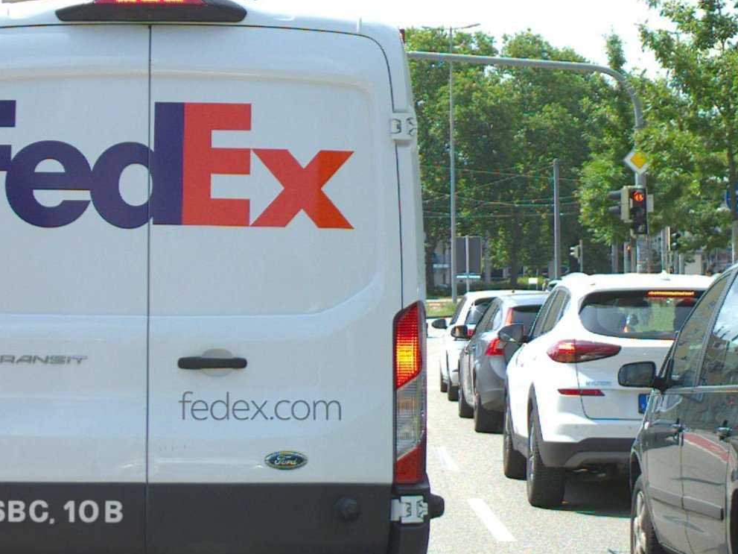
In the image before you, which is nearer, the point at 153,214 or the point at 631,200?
the point at 153,214

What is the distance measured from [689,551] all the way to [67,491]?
4.28 m

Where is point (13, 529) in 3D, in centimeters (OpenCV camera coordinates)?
(-121, 85, 863)

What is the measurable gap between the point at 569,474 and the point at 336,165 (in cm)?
927

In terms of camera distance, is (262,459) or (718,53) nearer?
(262,459)

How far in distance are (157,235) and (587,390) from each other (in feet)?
29.2

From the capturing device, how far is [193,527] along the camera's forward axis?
861 cm

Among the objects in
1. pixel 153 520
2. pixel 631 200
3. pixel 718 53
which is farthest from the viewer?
pixel 631 200

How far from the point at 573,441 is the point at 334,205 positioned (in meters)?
8.89

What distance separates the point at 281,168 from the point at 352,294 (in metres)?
0.49

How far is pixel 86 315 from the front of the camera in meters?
8.67

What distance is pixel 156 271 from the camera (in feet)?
28.5

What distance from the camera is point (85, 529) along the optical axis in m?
8.67

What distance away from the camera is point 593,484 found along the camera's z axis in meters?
17.8

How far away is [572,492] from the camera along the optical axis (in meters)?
17.8

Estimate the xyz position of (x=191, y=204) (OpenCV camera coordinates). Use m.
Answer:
(-0.60, -0.24, 8.70)

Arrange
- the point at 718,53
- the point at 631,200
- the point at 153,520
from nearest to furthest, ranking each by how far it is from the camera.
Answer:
1. the point at 153,520
2. the point at 718,53
3. the point at 631,200

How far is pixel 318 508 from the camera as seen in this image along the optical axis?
8.62 metres

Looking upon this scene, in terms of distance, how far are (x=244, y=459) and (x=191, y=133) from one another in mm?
1124

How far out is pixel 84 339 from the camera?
28.4ft

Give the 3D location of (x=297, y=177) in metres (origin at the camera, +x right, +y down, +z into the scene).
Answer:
(-0.25, -0.34, 8.75)

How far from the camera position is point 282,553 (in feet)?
28.2

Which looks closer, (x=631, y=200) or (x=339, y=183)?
(x=339, y=183)
